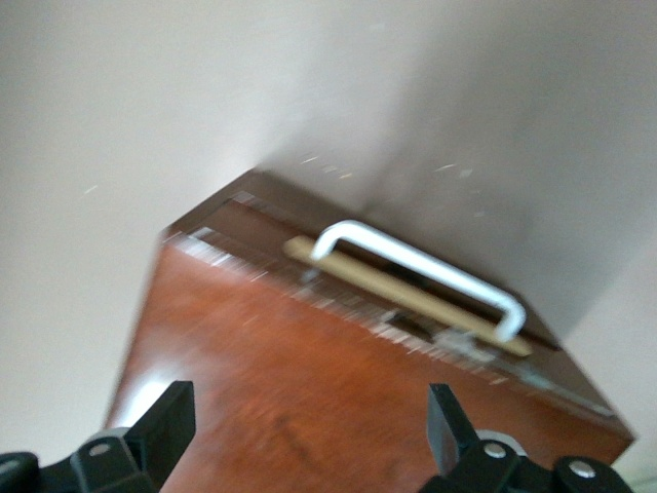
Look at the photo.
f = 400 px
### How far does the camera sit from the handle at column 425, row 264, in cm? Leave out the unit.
28.3

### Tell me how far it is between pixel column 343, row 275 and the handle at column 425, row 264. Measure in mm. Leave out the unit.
60

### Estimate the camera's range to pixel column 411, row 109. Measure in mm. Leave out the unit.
398

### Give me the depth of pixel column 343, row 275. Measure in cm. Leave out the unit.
27.4

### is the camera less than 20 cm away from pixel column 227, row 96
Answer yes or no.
No

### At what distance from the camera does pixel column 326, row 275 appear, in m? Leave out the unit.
0.265

